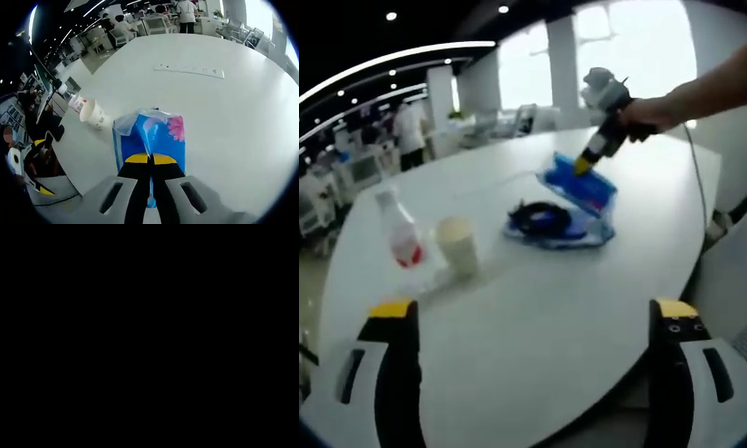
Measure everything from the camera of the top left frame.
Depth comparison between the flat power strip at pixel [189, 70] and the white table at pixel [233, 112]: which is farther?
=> The flat power strip
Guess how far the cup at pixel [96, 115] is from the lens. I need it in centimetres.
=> About 24.5 centimetres
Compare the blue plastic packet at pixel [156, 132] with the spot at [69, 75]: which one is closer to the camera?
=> The blue plastic packet at pixel [156, 132]
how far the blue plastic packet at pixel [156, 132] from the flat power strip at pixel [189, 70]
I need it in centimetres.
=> About 32.8 centimetres
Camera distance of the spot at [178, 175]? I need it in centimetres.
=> About 6.5 centimetres
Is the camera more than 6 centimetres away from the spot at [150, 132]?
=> Yes
